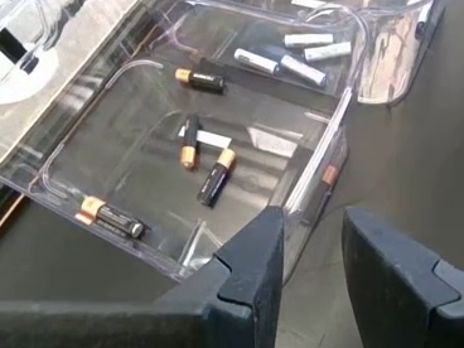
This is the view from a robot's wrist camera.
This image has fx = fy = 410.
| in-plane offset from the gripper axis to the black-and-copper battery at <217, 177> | left: 54 millimetres / down: 62 millimetres |
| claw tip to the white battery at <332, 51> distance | 256 millimetres |
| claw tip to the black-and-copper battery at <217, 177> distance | 199 millimetres |
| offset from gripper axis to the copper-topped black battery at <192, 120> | left: 79 millimetres / down: 31 millimetres |
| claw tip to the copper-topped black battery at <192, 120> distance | 241 millimetres |
